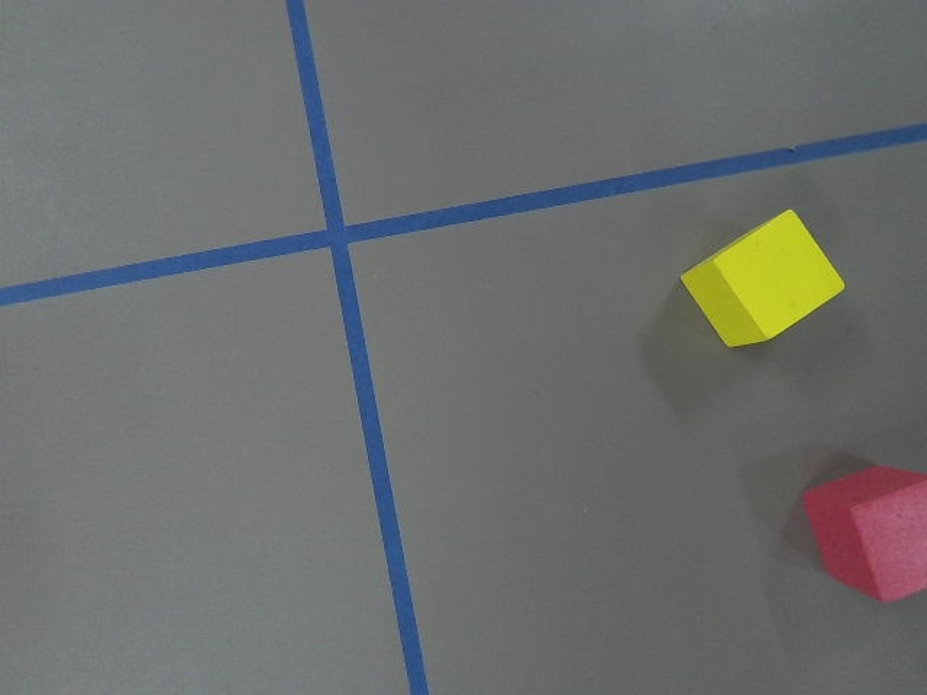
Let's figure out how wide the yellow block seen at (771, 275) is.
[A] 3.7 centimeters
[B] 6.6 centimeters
B
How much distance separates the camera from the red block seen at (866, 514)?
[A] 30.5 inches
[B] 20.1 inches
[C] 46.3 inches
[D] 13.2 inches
D
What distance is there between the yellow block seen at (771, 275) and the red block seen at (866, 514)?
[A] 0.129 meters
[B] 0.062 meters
A
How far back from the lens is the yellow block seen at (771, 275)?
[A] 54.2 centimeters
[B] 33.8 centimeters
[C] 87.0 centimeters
B
